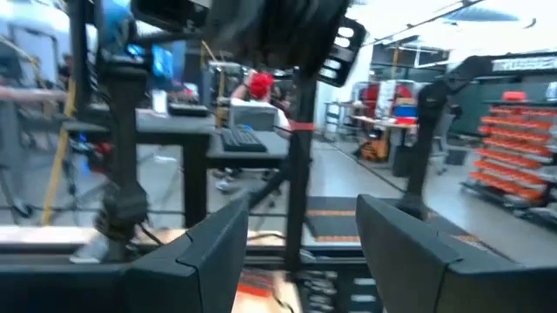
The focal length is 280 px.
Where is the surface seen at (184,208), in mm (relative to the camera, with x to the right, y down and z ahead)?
(-344, 176, 1003)

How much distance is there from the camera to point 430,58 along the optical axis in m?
4.95

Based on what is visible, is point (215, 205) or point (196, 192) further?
point (215, 205)

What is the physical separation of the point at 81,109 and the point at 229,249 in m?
1.02

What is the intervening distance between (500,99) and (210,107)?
3458 mm

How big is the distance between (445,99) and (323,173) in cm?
346.0

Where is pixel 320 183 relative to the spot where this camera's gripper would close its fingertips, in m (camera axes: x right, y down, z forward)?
(0.491, 0.293, 3.435)

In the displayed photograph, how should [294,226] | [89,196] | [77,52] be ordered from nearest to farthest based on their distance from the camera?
[294,226] < [77,52] < [89,196]

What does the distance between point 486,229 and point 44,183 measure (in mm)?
4258

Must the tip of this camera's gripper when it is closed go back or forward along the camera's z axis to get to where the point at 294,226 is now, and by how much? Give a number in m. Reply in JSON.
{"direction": "forward", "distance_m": 0.479}

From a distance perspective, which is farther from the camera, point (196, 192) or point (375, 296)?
point (196, 192)

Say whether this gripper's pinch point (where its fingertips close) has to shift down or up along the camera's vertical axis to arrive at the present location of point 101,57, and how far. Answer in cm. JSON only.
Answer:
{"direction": "up", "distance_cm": 19.1}

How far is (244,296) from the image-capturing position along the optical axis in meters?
0.53

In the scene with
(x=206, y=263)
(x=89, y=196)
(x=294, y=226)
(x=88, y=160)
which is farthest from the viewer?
(x=88, y=160)

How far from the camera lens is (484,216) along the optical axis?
290.2 cm

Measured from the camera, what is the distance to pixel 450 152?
480.3 cm

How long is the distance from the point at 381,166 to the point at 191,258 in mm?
4821

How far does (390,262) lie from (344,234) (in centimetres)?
234.8

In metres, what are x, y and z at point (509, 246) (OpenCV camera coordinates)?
(1.901, 0.728, 2.314)

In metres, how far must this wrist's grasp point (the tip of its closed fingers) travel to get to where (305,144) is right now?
0.45

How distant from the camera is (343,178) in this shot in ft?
12.58

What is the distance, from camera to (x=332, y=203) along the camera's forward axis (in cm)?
292.9

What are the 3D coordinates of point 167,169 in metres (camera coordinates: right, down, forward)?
(-1.396, 0.125, 3.470)

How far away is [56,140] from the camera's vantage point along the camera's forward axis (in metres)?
2.78

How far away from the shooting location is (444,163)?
488.9cm

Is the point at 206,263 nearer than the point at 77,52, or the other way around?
the point at 206,263

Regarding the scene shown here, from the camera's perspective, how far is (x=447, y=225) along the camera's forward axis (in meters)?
2.62
